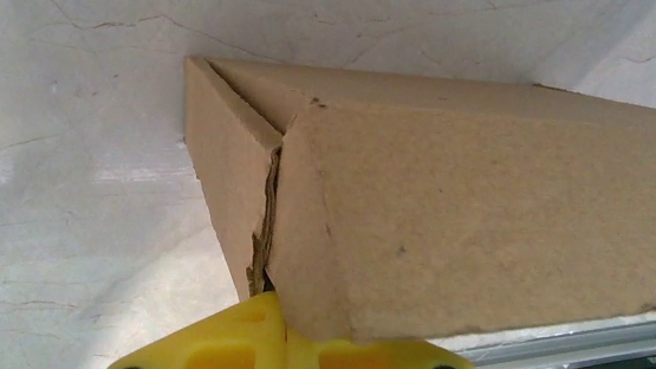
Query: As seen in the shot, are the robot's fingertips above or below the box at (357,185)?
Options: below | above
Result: below
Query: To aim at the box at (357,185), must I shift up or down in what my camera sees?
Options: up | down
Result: up
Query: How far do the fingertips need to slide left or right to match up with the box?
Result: right by 11 millimeters
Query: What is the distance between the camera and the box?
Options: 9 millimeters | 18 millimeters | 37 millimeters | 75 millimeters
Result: 75 millimeters
